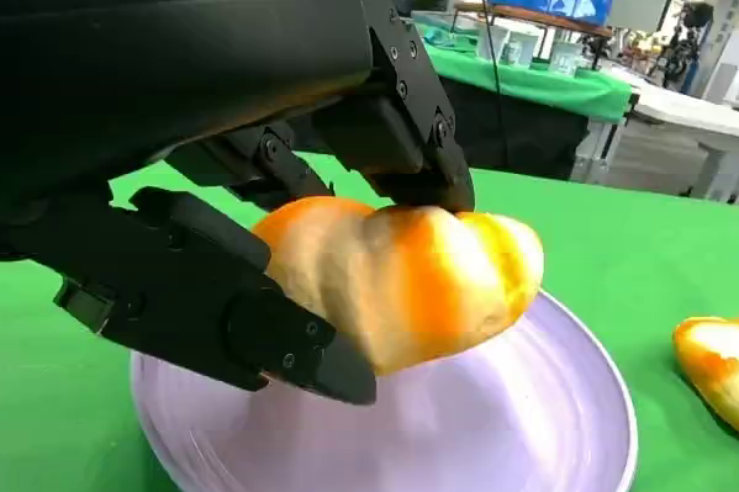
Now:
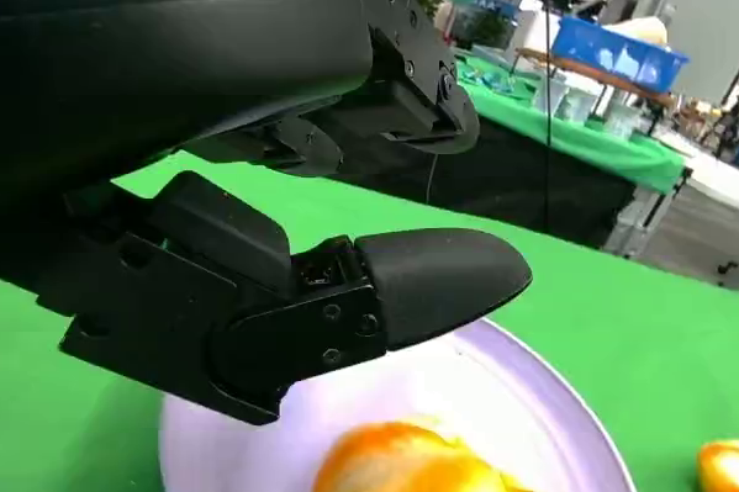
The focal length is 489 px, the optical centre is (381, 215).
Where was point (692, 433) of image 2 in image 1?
[667, 321]
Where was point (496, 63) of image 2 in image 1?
[437, 25]
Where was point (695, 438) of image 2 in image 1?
[670, 325]
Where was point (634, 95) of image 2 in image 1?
[575, 34]
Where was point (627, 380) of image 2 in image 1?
[600, 286]
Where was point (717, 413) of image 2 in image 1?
[688, 302]
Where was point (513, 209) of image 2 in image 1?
[474, 161]
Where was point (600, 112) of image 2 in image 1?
[544, 56]
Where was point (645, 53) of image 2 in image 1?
out of view
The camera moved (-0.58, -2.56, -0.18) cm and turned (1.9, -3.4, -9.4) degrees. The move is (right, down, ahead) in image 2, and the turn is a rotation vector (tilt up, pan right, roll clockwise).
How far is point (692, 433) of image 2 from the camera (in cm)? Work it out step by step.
In image 1: (667, 321)
Lens distortion: small
Corrected for the turn = (667, 321) rotated by (-1.9, 3.4, 9.4) degrees = (686, 392)
Shift in y = 392 - 433 = -41 px
Pixels from centre = 392 - 215 = 177 px
Depth = (focal length * move down - pixels from centre * move ahead) / shift = (489 * (-2.56) - 177 * (-0.18)) / (-41) = (-1251.84 - (-31.86)) / (-41) = -1219.98 / (-41) = 29.8 cm
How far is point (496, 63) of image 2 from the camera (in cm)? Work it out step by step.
In image 1: (437, 25)
Lens distortion: small
Corrected for the turn = (437, 25) rotated by (-1.9, 3.4, 9.4) degrees = (495, 55)
Shift in y = 55 - 63 = -8 px, too small to triangulate
Depth: about 155.0 cm
